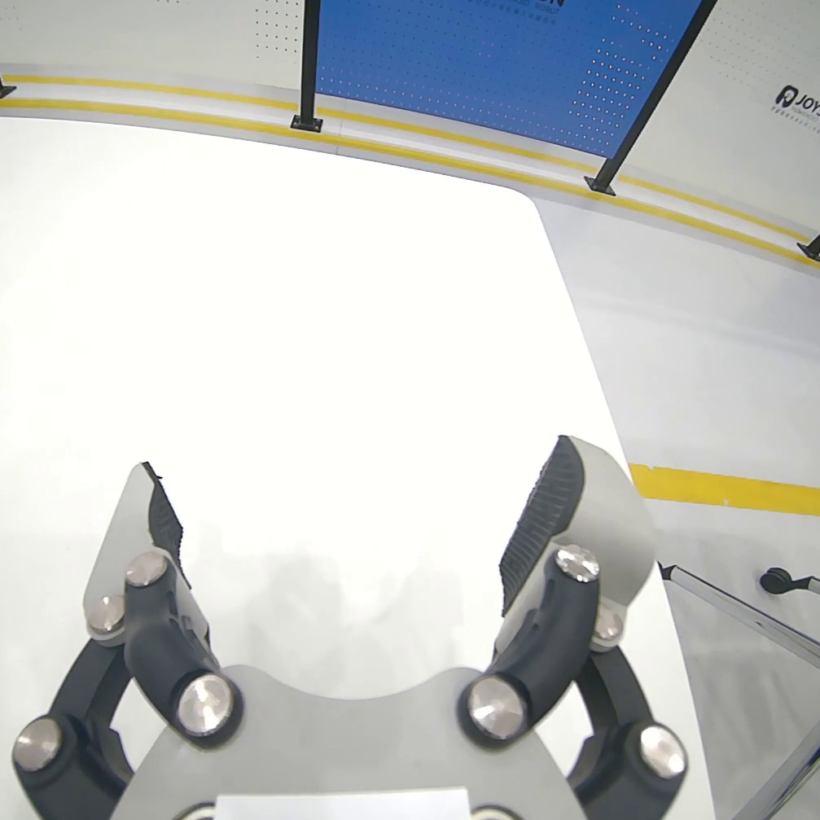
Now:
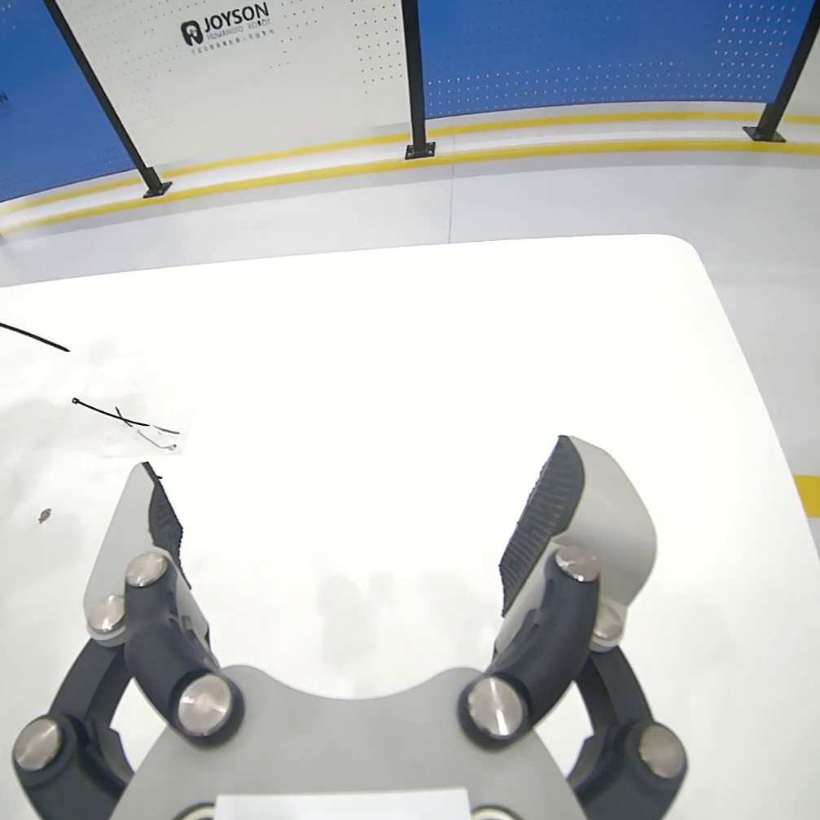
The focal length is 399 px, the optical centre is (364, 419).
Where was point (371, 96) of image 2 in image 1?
[262, 52]
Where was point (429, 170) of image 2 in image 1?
[314, 144]
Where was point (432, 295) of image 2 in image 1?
[284, 193]
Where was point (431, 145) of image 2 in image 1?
[319, 121]
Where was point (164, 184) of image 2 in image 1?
[6, 87]
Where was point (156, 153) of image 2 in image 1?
[2, 52]
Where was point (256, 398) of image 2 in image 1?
[42, 261]
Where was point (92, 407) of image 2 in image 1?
out of view
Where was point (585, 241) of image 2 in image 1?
[441, 180]
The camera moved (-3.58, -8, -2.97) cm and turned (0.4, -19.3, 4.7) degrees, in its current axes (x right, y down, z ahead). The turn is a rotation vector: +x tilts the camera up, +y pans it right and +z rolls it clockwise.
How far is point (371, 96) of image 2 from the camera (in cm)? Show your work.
Same point in image 1: (262, 52)
Lens distortion: too large to triangulate
Estimated depth ≈ 152.9 cm
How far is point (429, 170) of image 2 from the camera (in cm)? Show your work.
Same point in image 1: (314, 144)
Lens distortion: too large to triangulate
Estimated depth ≈ 161.0 cm
